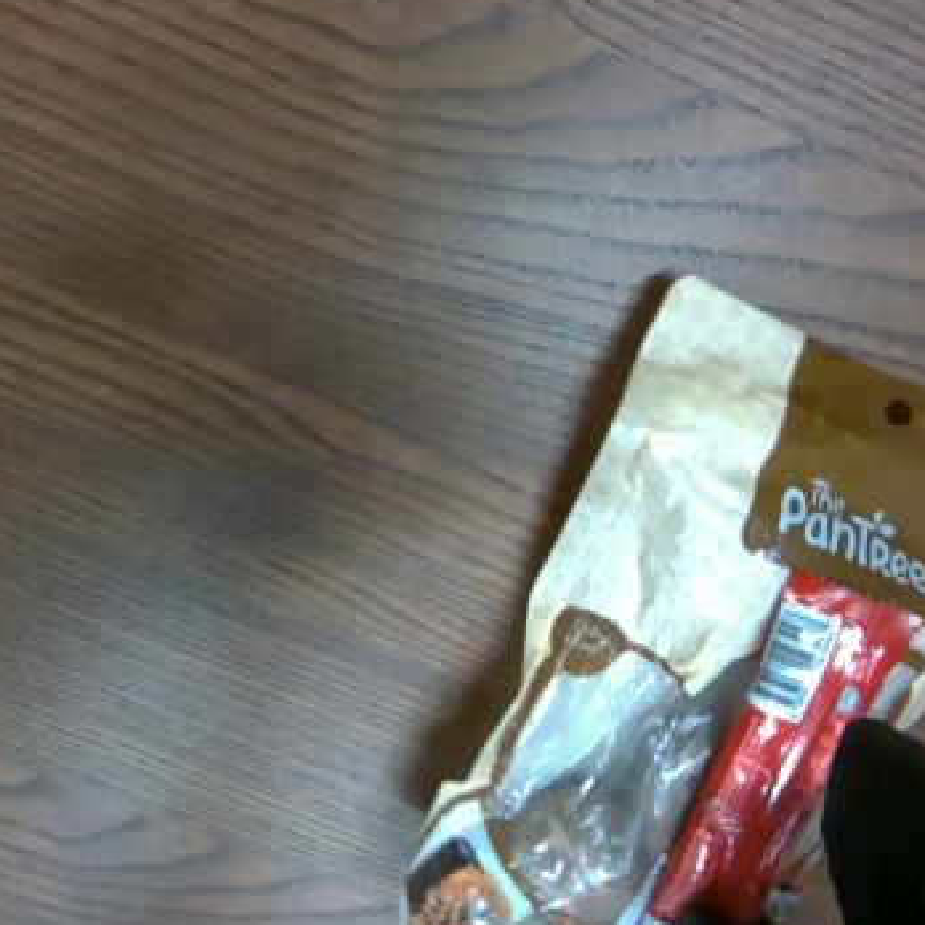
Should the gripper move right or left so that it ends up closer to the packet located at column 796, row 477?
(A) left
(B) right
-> B
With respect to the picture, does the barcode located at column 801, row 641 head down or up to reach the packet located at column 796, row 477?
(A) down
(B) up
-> B
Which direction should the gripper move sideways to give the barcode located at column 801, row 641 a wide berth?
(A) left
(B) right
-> A
